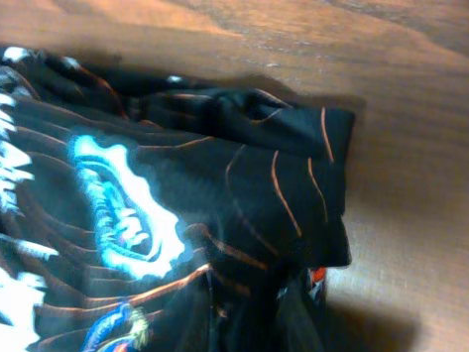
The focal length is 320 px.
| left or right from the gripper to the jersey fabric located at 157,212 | Left. |
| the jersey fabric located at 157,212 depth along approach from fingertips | 3.4 centimeters. |
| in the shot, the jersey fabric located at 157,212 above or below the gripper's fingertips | Above. |
